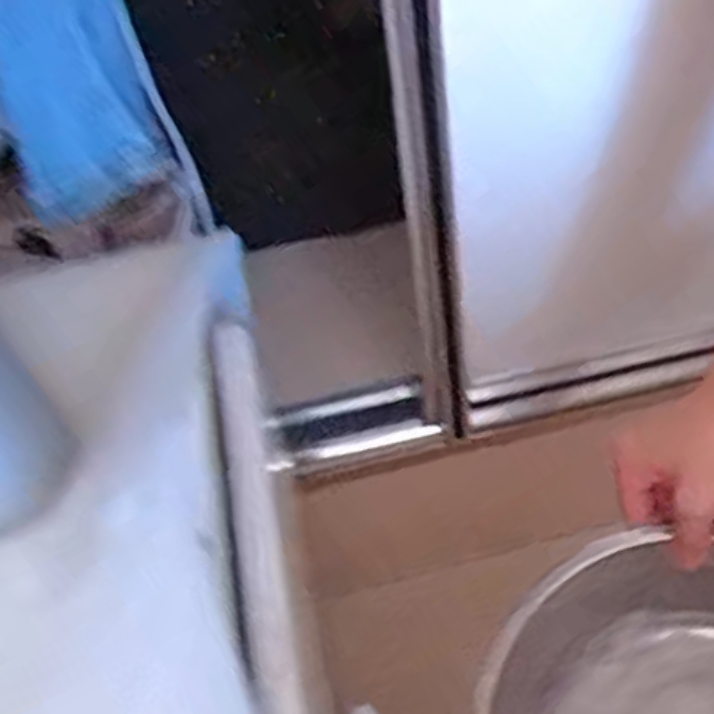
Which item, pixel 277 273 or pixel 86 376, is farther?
pixel 277 273

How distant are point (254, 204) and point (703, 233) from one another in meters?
0.423

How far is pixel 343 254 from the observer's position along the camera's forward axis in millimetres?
935

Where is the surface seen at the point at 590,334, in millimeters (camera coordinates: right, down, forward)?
(165, -16, 633)

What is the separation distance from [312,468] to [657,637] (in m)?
0.296

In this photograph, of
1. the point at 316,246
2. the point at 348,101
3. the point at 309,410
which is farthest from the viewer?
the point at 316,246

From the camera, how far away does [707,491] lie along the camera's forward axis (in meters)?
0.452

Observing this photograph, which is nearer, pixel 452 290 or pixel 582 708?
pixel 582 708

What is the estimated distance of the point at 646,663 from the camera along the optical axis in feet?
1.686

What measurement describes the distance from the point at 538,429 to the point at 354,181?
12.22 inches

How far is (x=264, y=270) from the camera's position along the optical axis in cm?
90.9

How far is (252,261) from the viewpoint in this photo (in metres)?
0.899

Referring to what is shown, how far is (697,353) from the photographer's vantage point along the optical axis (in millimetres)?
678

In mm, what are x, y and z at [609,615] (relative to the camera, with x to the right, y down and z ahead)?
(149, 153, 523)

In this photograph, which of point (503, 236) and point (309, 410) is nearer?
point (503, 236)

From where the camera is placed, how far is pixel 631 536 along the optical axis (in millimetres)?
496

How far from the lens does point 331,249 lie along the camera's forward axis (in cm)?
92.3

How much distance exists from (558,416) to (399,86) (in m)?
0.323

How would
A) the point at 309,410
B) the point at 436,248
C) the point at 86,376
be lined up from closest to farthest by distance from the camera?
the point at 86,376
the point at 436,248
the point at 309,410

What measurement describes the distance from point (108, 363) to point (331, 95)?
1.611 feet

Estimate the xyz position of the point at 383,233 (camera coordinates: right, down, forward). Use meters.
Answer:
(0.030, -0.124, 0.944)

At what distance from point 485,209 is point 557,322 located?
106mm

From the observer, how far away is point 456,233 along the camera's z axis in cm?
56.3
